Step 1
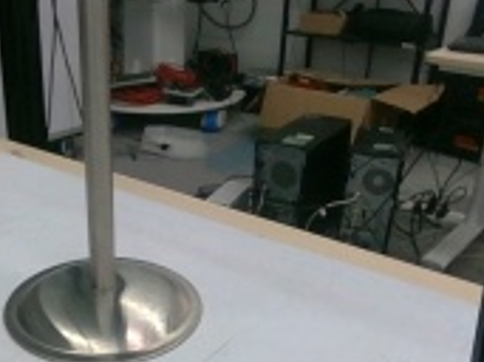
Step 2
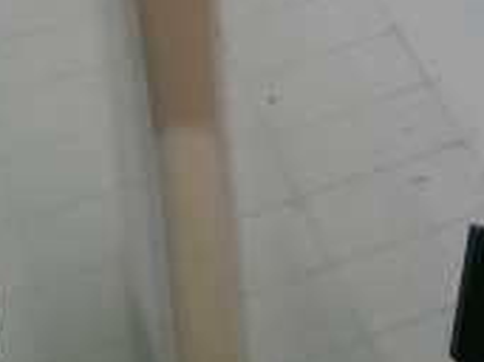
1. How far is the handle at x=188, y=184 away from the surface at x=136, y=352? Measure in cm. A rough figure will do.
The Euclidean distance from the handle at x=188, y=184 to the surface at x=136, y=352 measures 4 cm.
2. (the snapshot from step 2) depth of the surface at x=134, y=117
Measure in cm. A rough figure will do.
The depth at the surface at x=134, y=117 is 17 cm.
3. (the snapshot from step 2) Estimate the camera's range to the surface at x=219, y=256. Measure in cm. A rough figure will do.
The surface at x=219, y=256 appears at a camera distance of 15 cm.
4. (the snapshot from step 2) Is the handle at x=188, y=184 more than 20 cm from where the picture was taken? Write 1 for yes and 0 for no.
0
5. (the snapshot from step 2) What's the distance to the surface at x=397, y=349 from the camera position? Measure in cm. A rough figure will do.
Seen from the camera, the surface at x=397, y=349 lies at a depth of 14 cm.
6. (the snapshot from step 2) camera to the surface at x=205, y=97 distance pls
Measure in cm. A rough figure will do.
From the lens, the surface at x=205, y=97 is about 17 cm away.
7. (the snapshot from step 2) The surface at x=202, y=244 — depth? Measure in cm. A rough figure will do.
The camera is separated from the surface at x=202, y=244 by 15 cm.
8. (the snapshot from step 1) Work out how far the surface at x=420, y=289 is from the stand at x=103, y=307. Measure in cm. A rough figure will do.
The distance separating the surface at x=420, y=289 and the stand at x=103, y=307 is roughly 25 cm.
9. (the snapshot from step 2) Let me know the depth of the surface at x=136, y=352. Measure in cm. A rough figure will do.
Looking through the camera, the surface at x=136, y=352 is about 14 cm away.
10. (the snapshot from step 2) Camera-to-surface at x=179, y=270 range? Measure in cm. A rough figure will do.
In camera coordinates, the surface at x=179, y=270 has a depth of 15 cm.
